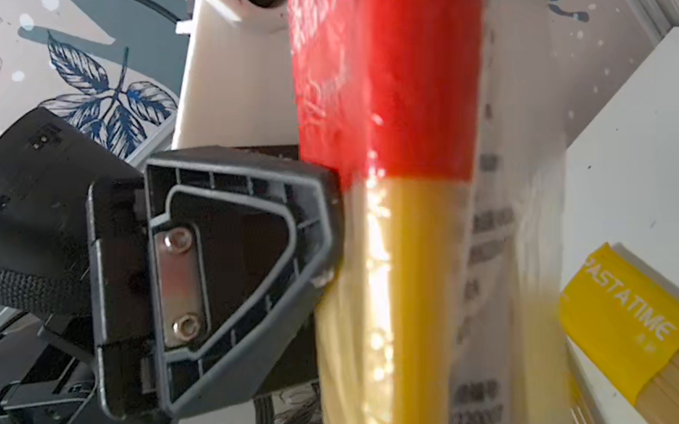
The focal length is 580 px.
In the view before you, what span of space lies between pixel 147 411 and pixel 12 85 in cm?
58.9

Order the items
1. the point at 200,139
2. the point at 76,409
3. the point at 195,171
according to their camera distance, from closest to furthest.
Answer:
the point at 195,171 < the point at 200,139 < the point at 76,409

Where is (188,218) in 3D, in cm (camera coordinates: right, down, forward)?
(-3.8, 0.1, 15.9)

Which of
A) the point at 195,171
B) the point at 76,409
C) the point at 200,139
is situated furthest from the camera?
the point at 76,409

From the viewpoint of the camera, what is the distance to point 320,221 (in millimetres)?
111

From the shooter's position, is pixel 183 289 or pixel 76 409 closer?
pixel 183 289

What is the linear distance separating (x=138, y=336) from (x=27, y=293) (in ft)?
0.279

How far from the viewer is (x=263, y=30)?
188mm

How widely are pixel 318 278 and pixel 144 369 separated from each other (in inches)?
3.42

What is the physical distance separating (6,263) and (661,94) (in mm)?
687

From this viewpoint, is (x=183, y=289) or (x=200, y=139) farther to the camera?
(x=200, y=139)

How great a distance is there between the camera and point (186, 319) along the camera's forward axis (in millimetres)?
159

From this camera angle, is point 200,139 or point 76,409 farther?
point 76,409

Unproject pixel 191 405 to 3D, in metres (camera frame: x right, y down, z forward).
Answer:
(-0.035, 0.043, 0.153)

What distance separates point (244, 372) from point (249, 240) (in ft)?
0.111

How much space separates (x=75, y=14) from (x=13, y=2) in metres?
0.058

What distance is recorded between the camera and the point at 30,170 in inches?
9.04

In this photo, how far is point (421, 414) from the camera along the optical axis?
0.070 m

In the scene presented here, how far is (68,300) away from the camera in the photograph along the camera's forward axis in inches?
9.47

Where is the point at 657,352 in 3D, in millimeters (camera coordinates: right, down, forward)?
(247, 101, 438)

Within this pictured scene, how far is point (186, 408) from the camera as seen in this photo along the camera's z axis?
0.502ft

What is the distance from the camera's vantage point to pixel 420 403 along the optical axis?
0.070 metres

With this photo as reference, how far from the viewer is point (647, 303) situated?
0.469 m
